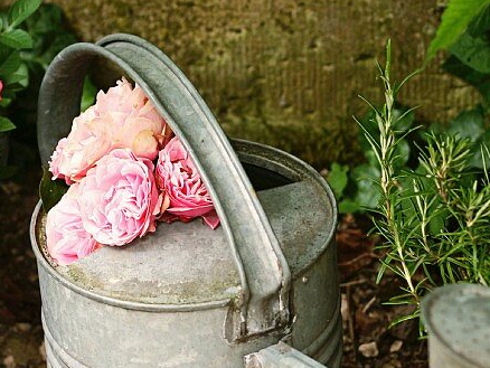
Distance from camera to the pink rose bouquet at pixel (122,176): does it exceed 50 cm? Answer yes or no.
Yes

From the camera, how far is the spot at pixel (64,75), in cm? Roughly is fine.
About 129 cm

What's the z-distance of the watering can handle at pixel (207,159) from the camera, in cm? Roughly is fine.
About 116 cm

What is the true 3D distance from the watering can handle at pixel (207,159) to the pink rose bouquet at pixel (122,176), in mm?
About 68 mm

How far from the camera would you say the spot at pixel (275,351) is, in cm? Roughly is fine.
About 117 cm

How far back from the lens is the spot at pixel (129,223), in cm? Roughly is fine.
About 118 cm

